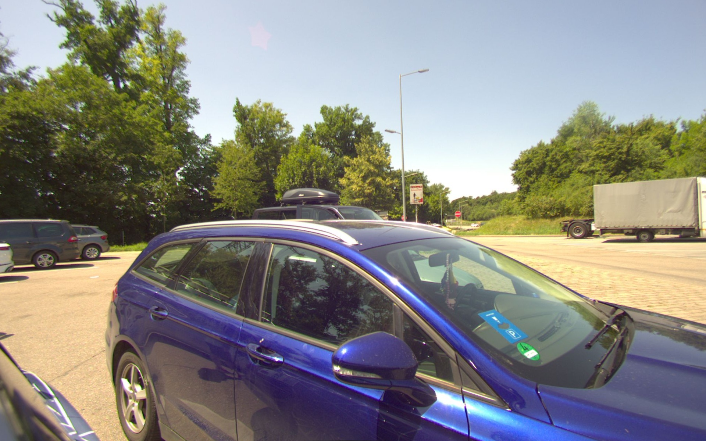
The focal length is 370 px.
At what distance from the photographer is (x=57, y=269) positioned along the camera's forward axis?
42.9ft

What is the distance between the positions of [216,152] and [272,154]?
11.7 m

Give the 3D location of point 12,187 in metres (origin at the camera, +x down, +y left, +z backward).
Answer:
(-1.82, 19.55, -21.42)

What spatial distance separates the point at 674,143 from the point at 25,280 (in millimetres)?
50491

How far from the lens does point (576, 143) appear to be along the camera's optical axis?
4445cm

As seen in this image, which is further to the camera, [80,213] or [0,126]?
[80,213]

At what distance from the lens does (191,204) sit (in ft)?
124

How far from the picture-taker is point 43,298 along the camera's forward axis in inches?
301

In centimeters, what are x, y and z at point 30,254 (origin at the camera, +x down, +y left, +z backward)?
(114, 1068, -1237)

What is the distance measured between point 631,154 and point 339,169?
4495 centimetres

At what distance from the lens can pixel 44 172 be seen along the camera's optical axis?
77.7ft

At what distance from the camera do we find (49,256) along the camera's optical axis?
1278cm

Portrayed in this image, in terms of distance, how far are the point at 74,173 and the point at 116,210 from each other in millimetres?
6215

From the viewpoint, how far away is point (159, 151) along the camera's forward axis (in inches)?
1109

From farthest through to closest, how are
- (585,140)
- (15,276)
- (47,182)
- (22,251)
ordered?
(585,140) → (47,182) → (22,251) → (15,276)

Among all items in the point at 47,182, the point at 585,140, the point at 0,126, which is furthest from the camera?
the point at 585,140

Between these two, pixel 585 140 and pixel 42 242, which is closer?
pixel 42 242

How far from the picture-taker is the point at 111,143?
83.7 ft

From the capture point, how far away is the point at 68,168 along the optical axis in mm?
23702

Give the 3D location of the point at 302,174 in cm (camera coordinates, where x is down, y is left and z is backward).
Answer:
(-407, 421, -3445)

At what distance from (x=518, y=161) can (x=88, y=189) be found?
47.8 m

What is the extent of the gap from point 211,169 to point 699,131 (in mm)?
47738

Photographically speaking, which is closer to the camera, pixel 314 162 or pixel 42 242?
pixel 42 242
